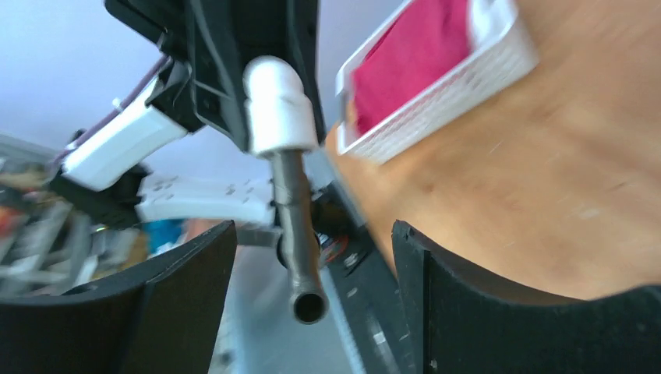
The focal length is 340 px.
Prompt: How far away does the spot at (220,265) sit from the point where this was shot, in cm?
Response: 12.6cm.

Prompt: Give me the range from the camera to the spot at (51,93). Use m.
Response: 0.628m.

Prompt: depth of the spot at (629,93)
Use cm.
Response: 31.0cm.

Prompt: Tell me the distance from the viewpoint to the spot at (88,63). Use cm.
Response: 61.3cm.

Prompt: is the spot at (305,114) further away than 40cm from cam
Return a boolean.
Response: False

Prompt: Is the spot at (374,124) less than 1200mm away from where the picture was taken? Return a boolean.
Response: True

